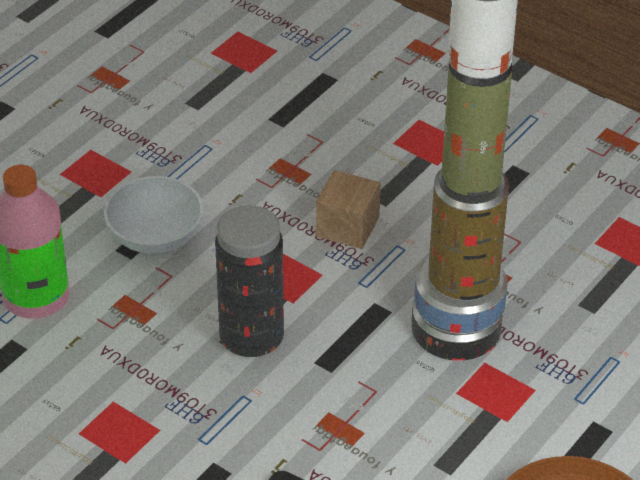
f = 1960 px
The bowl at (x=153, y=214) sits 1.96 m from the camera.
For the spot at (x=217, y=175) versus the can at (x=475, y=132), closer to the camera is the can at (x=475, y=132).
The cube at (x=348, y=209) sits 1.91 m from the camera.
